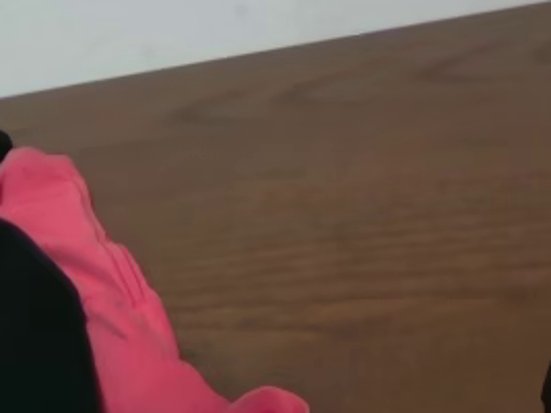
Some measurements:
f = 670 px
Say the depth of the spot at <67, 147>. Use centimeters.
Depth: 51.4 centimeters.
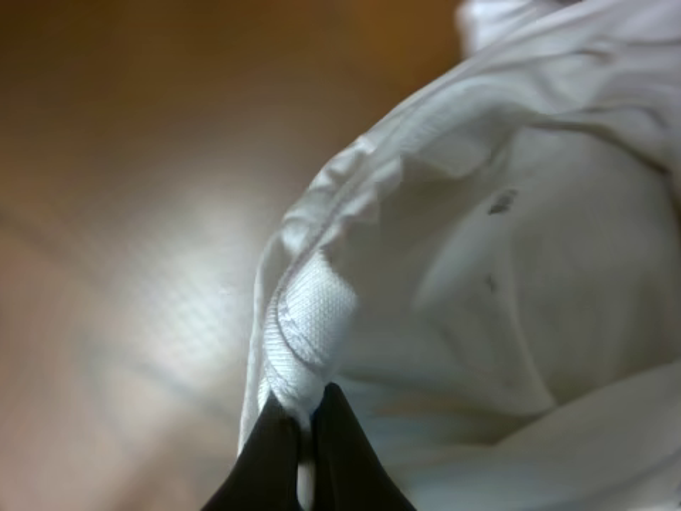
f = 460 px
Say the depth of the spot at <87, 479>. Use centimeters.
Depth: 27.1 centimeters.
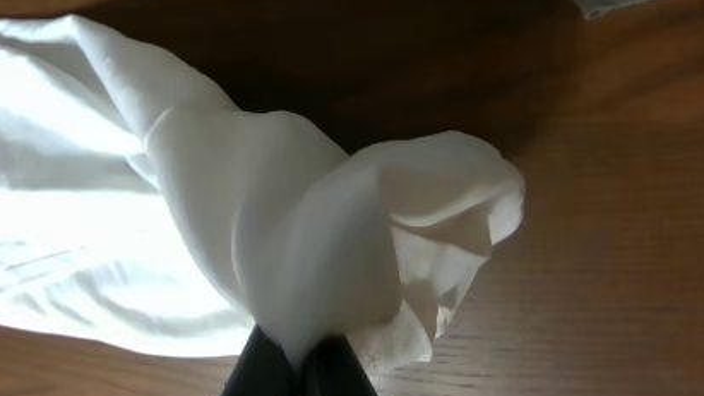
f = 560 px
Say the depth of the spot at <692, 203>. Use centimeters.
Depth: 25.5 centimeters.
